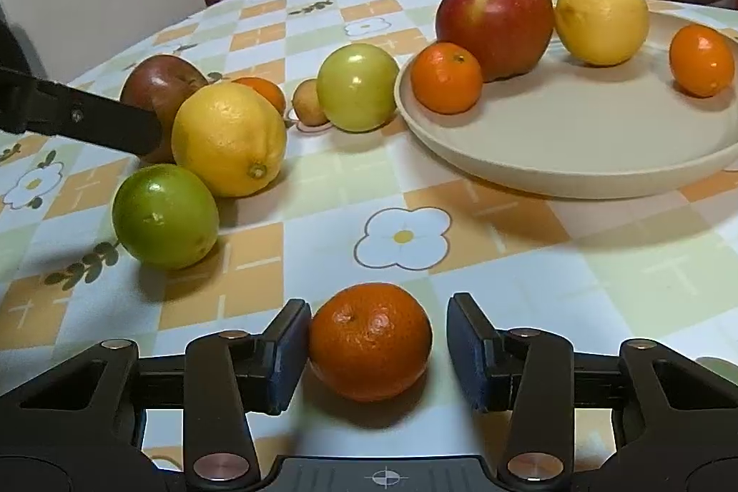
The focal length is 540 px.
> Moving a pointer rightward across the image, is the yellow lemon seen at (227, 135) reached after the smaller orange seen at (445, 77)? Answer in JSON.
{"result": "no"}
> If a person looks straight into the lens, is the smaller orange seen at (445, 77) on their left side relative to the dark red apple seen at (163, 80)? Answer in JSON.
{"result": "yes"}
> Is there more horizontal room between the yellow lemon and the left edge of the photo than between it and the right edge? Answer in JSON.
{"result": "no"}
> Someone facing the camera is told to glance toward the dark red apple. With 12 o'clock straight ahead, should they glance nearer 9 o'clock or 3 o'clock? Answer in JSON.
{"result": "3 o'clock"}
